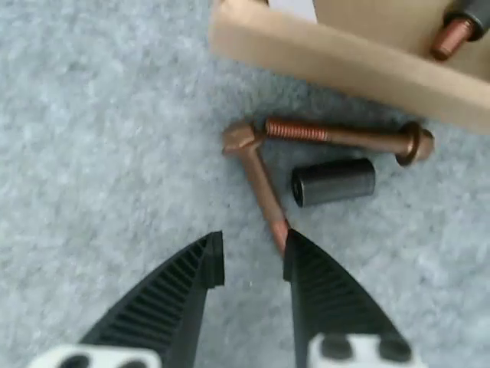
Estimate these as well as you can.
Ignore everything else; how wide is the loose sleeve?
2 cm.
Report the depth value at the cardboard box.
10 cm.
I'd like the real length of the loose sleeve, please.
4 cm.
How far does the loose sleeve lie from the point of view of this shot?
15 cm.
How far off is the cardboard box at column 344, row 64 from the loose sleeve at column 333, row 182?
6 cm.
